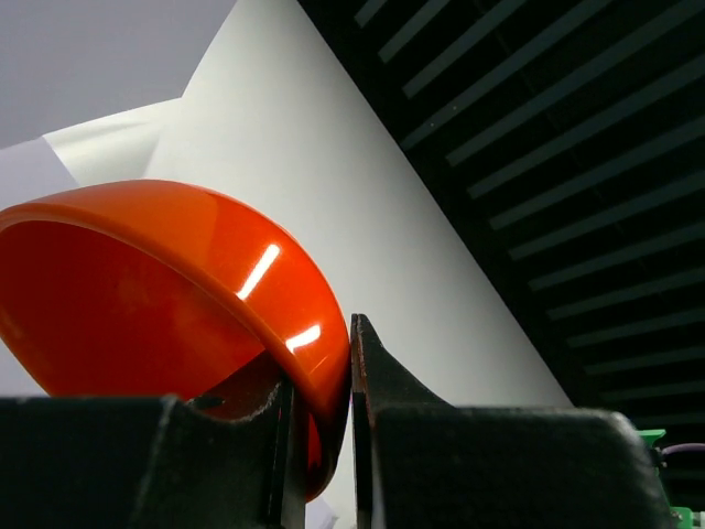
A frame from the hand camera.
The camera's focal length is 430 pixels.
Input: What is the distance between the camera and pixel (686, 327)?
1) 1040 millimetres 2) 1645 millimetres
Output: 2
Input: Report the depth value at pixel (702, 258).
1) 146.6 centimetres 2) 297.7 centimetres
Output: 1
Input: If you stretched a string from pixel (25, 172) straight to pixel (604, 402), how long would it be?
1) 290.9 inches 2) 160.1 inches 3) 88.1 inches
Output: 3
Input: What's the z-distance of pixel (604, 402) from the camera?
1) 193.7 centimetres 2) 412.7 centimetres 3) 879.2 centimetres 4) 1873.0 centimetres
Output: 1
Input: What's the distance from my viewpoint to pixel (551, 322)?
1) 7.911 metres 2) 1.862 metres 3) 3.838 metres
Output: 2
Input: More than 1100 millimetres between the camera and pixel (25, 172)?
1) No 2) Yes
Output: 1
